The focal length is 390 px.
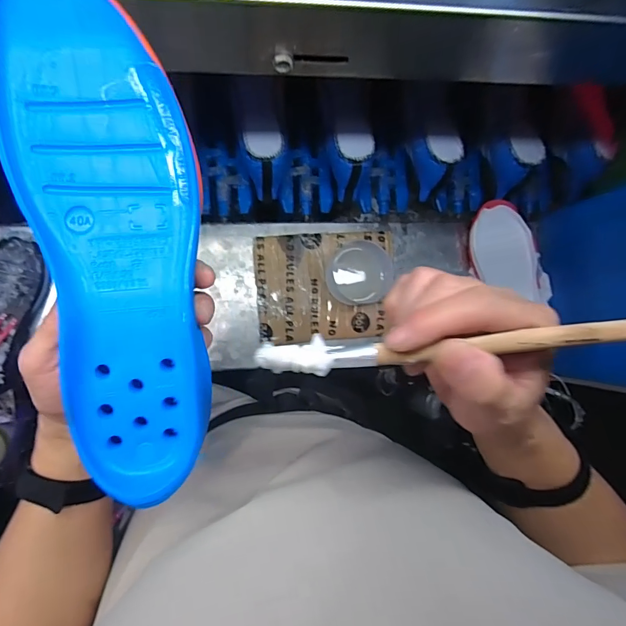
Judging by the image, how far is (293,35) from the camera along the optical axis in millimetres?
631

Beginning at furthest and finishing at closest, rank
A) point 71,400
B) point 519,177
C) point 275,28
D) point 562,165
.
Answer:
1. point 562,165
2. point 519,177
3. point 275,28
4. point 71,400

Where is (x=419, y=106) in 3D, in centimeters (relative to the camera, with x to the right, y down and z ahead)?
(16.4, -32.3, 66.7)

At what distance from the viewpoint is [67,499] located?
0.911ft

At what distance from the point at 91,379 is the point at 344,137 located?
54.5 centimetres

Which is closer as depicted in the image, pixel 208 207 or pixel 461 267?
pixel 208 207

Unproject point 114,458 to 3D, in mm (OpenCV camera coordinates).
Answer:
(-122, 90, 225)

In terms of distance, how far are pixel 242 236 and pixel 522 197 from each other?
55.2cm

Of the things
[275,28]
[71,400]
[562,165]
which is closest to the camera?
[71,400]

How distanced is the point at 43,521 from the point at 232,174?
576 mm

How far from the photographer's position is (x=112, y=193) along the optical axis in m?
0.230

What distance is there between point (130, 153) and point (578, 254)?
0.760 metres

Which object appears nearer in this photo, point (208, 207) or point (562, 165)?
point (208, 207)

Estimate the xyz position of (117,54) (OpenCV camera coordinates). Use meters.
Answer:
(-0.107, -0.140, 0.219)

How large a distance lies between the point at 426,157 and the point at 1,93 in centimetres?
59.4

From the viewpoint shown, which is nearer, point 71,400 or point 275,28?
point 71,400

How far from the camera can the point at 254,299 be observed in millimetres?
649

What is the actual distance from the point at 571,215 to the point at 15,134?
2.661ft

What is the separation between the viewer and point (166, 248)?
237mm

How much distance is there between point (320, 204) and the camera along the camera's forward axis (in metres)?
0.732

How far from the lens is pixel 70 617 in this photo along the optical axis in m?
0.285

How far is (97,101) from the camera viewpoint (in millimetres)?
223

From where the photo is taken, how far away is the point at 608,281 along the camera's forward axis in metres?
0.688
